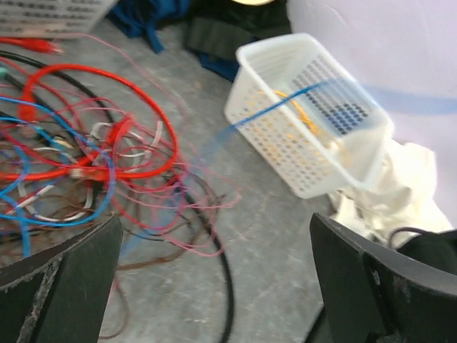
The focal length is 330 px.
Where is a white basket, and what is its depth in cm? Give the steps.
Location: (326, 156)
Endpoints: (241, 48), (371, 185)
Size in the image = sqrt((371 - 241)**2 + (185 - 48)**2) = 189 px
Real size ~ 26.2 cm
Distance = focal length * real size / size in the image = 330 * 26.2 / 189 = 45.7 cm
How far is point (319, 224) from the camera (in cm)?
13.7
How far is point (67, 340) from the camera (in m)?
0.10
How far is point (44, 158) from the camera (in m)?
0.31
